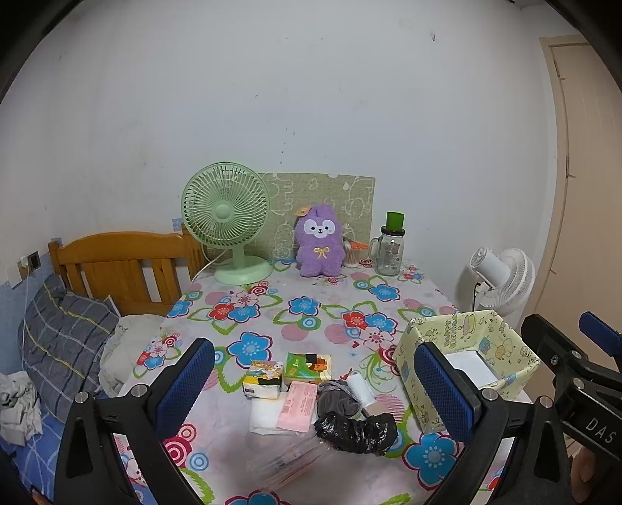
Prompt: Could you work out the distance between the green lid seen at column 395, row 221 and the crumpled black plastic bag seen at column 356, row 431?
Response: 56.3 centimetres

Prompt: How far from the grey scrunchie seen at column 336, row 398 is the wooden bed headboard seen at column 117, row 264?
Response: 95.0 centimetres

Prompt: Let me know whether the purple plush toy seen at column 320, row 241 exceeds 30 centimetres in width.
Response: no

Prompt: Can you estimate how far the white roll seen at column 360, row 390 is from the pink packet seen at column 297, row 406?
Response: 9.5 centimetres

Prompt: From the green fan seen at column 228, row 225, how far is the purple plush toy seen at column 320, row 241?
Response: 26.5 centimetres

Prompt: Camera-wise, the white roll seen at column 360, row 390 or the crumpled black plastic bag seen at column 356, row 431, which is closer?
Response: the crumpled black plastic bag

